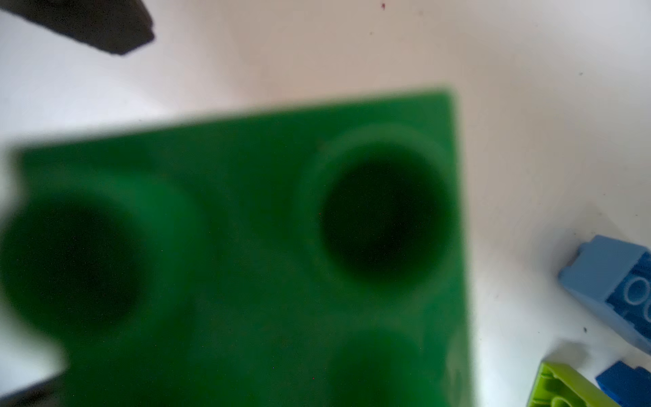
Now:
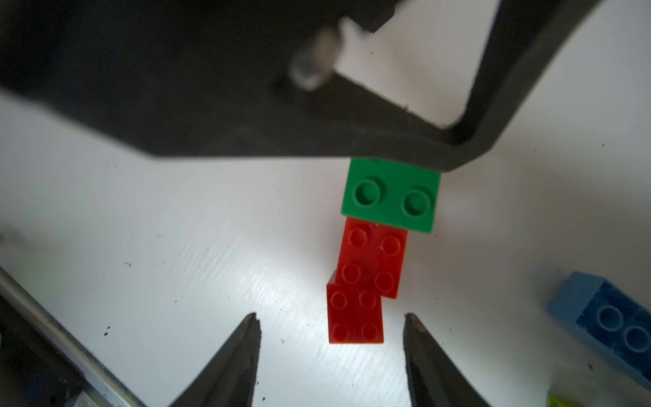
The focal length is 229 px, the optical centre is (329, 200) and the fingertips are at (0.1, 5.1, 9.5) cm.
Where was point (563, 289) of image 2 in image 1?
[582, 256]
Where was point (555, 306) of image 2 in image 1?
[568, 276]
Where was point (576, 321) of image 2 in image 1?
[605, 299]
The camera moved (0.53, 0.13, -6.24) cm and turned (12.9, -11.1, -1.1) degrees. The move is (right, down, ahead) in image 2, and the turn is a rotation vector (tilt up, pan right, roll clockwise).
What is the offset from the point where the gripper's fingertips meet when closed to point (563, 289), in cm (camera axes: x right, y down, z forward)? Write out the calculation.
Same point in image 1: (582, 256)
Lens distortion: small
Corrected for the turn = (582, 256) rotated by (-12.9, 11.1, 1.1) degrees = (749, 353)
Disparity in x = 749 − 563 = 186 px
Pixels from centre = 749 − 329 = 420 px
Depth = (focal length × move right − pixels from centre × move ahead) ÷ disparity = (229 × 0.53 − 420 × (-6.24)) ÷ 186 = (121.37 − (-2620.8)) ÷ 186 = 2742.17 ÷ 186 = 14.7 cm
Right of the camera ≈ 15.1 cm
Down from the camera ≈ 5.4 cm
Offset = (right, down, depth) − fingertips = (15.1, 5.4, 14.7) − (0.1, 5.1, 9.5) = (15.0, 0.3, 5.2) cm
Would closing now pinch that exact spot? no
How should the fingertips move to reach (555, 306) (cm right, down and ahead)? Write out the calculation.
Same point in image 1: (568, 276)
Lens distortion: small
Corrected for the turn = (568, 276) rotated by (-12.9, 11.1, 1.1) degrees = (732, 383)
Disparity in x = 732 − 555 = 177 px
Pixels from centre = 732 − 329 = 403 px
Depth = (focal length × move right − pixels from centre × move ahead) ÷ disparity = (229 × 0.53 − 403 × (-6.24)) ÷ 177 = (121.37 − (-2514.72)) ÷ 177 = 2636.09 ÷ 177 = 14.9 cm
Right of the camera ≈ 14.8 cm
Down from the camera ≈ 6.5 cm
Offset = (right, down, depth) − fingertips = (14.8, 6.5, 14.9) − (0.1, 5.1, 9.5) = (14.7, 1.4, 5.4) cm
Would closing now pinch that exact spot? no
